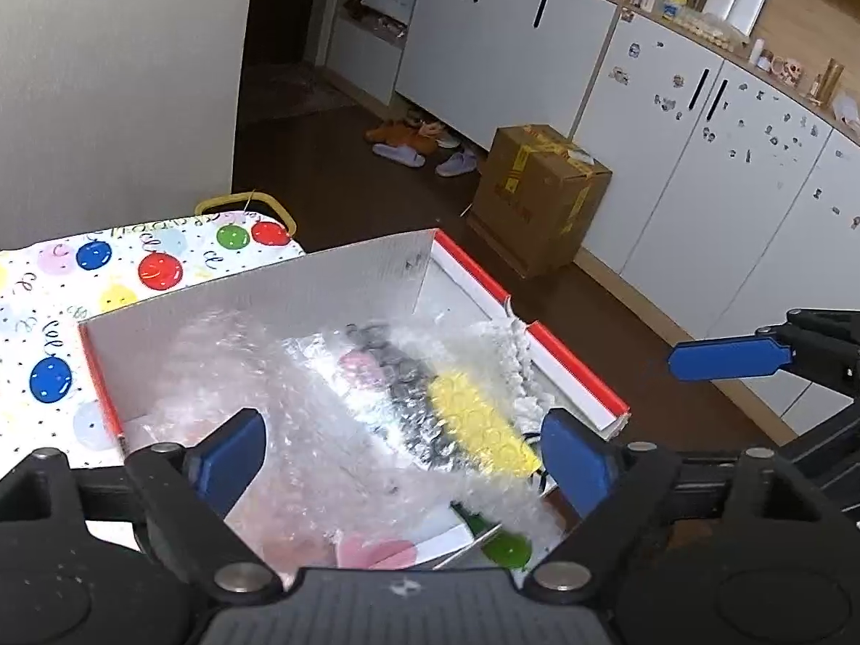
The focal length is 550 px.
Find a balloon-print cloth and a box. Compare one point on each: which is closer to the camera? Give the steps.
Balloon-print cloth: pixel (11, 306), depth ≈ 39.4 cm
Box: pixel (540, 191), depth ≈ 176.6 cm
Comparison: 39.4 < 176.6
Closer to the camera: balloon-print cloth
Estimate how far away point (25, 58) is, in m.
0.832
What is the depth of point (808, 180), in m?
1.283
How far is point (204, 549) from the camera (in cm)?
6.3
